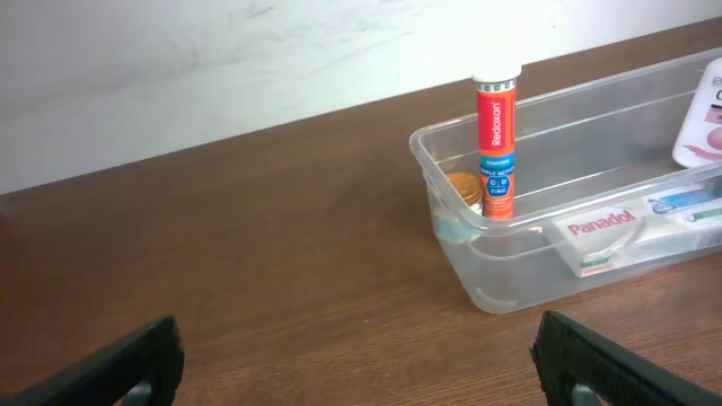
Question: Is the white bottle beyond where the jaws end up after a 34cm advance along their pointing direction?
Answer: No.

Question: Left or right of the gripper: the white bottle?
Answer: Right.

